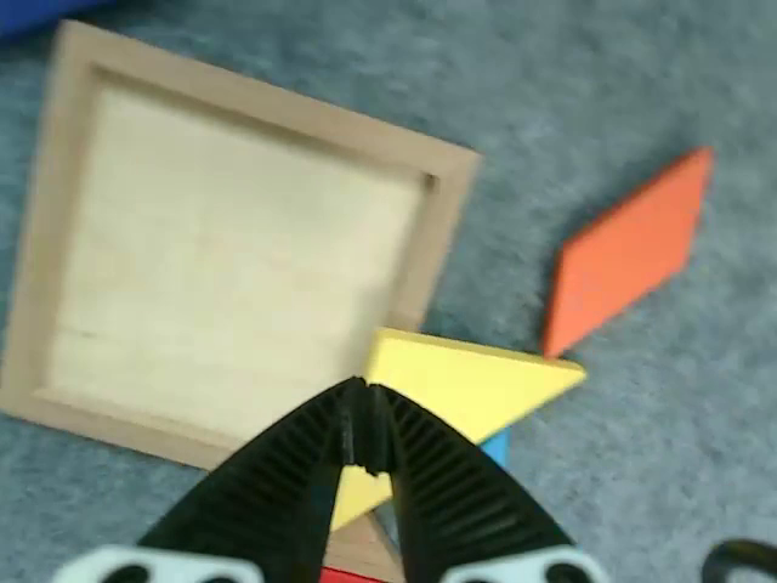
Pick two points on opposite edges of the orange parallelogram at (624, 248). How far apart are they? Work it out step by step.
Real size: about 2.8 cm
Opposite edges: (600, 215), (654, 289)
Apparent size = sqrt((654 - 600)^2 + (289 - 215)^2) = 92 px
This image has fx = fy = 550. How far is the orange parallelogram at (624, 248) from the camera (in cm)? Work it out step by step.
Depth = focal length * real size / apparent size = 550 * 2.8 / 92 = 16.7 cm
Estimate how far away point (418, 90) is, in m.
0.160
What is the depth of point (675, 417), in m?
0.180
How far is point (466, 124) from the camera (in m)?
0.162
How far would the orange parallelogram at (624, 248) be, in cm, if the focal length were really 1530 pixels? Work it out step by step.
Depth = focal length * real size / apparent size = 1530 * 2.8 / 92 = 46.6 cm
